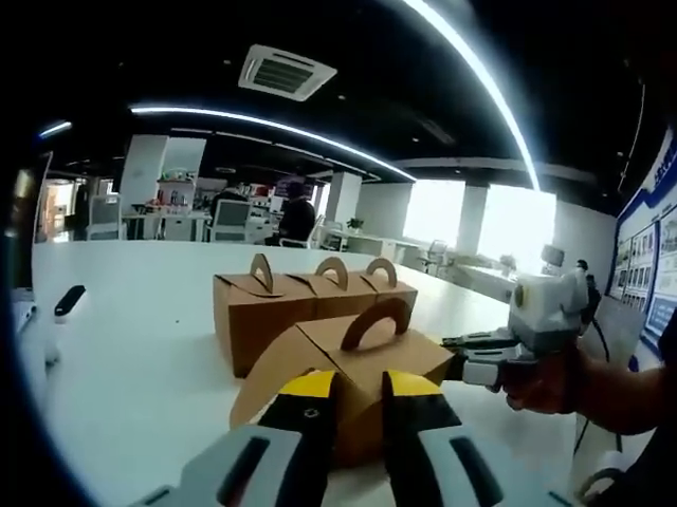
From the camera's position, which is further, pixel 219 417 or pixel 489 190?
pixel 489 190

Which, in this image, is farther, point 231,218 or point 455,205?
point 455,205

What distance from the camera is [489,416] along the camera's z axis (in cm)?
17.9

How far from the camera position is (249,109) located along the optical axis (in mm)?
2444

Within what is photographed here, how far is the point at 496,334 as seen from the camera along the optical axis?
0.652 ft

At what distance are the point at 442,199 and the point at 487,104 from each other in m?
2.941

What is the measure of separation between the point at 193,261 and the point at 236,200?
2.010 m

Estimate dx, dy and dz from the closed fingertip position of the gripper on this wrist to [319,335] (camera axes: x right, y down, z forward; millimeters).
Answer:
(-22, -7, 26)

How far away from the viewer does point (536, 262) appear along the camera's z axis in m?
3.131

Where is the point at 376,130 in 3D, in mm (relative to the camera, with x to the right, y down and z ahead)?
(340, -2367, 3160)

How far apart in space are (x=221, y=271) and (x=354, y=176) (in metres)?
5.732

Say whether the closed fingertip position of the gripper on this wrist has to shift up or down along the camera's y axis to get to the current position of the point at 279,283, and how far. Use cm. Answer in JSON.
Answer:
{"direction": "up", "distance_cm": 3.8}

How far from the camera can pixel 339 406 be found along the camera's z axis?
10.0 cm

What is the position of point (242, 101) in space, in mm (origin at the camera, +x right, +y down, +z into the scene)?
(-1634, -2476, 2205)

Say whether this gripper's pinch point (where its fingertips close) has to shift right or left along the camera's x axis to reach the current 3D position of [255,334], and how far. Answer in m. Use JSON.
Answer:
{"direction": "left", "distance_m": 0.095}

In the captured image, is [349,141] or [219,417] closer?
[219,417]

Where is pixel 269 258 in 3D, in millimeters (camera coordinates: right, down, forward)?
(-310, -52, 760)

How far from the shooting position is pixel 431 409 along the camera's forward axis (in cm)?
7.4

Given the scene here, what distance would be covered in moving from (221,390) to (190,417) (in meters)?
0.048

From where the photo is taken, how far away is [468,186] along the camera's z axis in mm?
4105

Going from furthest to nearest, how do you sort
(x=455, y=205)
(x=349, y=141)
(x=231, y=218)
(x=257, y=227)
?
(x=455, y=205), (x=349, y=141), (x=257, y=227), (x=231, y=218)

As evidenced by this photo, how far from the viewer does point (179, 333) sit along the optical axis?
0.219m

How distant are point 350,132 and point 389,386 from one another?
13.556 feet

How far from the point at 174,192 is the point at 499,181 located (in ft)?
19.092

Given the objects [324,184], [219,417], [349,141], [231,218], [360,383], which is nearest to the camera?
[360,383]

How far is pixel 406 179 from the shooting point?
4954 mm

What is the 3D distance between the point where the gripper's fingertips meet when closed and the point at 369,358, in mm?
14
